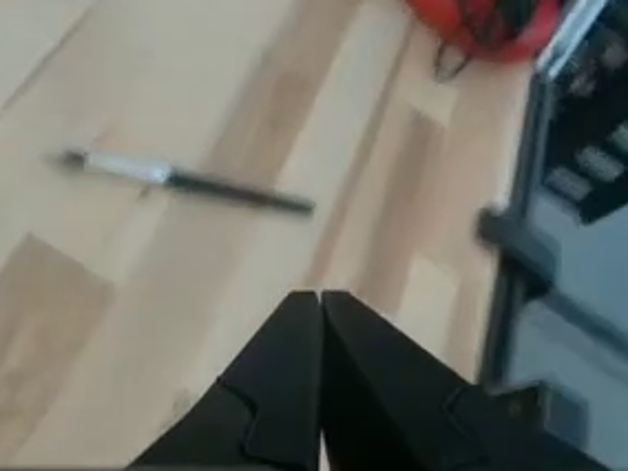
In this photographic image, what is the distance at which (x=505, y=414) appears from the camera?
0.233 feet

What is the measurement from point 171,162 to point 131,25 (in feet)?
0.28

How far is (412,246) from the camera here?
40.8 cm

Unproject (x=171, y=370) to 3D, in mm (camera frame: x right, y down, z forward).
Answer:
(-61, 57, 307)

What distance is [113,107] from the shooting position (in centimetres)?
35.0

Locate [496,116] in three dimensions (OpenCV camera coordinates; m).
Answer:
(0.125, -0.083, 0.502)

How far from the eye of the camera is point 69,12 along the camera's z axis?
361 mm

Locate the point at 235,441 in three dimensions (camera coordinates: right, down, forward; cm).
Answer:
(-0.7, 1.8, 6.3)

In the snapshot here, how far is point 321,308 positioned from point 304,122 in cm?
31.8

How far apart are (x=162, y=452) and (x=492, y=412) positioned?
0.103 ft

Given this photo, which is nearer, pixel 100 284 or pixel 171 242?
pixel 100 284

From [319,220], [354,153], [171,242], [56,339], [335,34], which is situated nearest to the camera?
[56,339]

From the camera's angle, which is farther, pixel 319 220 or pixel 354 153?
pixel 354 153

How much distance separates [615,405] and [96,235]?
161.9 cm

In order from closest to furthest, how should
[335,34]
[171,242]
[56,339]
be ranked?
[56,339]
[171,242]
[335,34]

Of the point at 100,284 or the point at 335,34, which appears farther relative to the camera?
the point at 335,34

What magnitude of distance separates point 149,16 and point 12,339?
197 millimetres

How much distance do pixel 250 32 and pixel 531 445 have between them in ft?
1.26

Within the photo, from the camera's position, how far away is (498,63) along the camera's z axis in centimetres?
53.1

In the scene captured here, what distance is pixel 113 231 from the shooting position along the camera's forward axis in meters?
0.32

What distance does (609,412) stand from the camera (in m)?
1.67

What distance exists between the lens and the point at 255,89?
0.40m

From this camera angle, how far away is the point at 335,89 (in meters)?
0.43
